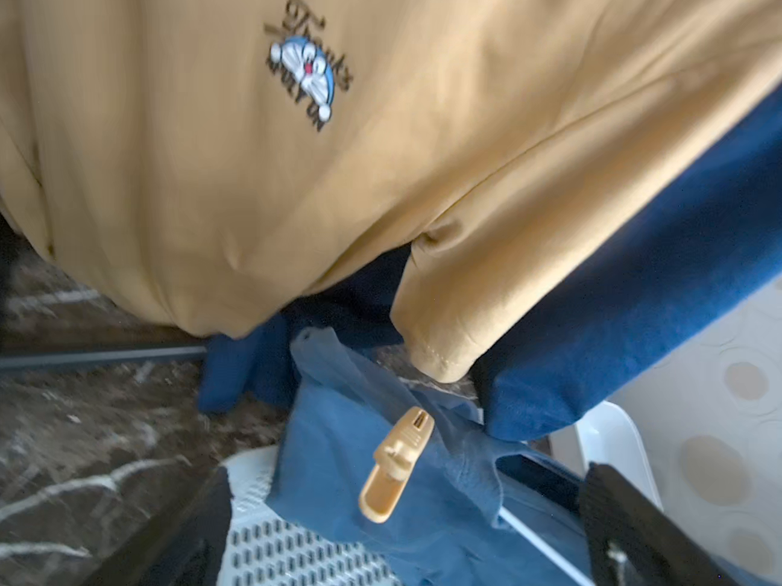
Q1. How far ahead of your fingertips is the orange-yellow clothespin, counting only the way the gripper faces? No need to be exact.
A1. About 0.05 metres along the axis.

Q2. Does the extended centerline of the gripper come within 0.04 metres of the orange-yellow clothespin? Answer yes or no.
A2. No

